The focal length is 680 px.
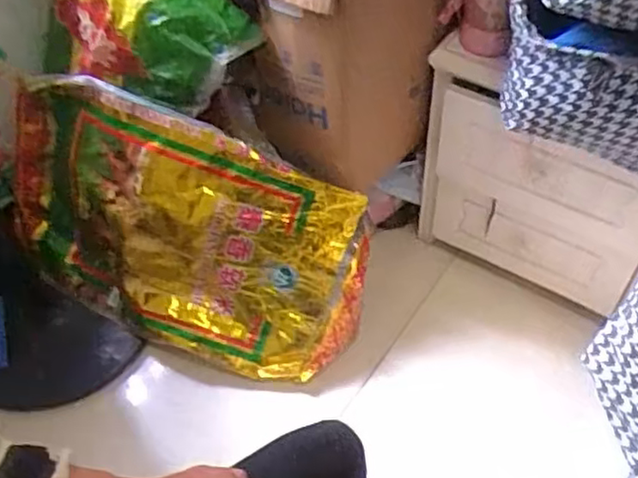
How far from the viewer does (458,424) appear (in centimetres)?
121.8

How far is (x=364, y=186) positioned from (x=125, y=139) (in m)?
0.451

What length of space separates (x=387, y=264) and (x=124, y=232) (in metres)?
0.524

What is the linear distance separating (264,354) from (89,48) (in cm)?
63.0

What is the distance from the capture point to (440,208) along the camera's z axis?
131.4 centimetres

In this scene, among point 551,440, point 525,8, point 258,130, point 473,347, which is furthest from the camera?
point 258,130

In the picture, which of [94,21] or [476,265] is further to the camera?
[476,265]

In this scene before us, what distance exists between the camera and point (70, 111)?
1.267m

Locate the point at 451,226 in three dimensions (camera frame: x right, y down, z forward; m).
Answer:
(0.261, -0.024, 1.339)

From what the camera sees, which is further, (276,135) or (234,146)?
(276,135)

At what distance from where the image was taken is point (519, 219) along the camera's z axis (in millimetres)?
1202

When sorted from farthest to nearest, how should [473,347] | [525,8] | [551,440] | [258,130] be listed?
1. [258,130]
2. [473,347]
3. [551,440]
4. [525,8]

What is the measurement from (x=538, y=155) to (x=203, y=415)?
0.784 metres

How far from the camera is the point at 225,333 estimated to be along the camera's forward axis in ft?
4.116

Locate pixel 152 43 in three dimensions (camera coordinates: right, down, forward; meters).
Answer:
(-0.279, -0.328, 1.157)

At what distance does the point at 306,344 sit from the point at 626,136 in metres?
0.656

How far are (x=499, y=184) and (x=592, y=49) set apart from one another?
0.394 metres

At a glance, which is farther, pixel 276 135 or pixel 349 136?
pixel 276 135

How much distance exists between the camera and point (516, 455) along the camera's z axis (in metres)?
1.166

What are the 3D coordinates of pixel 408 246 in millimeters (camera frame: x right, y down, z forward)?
(188, 16, 1427)

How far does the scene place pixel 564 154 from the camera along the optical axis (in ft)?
3.310

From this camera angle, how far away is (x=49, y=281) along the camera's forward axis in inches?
54.72

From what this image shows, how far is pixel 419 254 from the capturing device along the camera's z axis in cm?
141.1
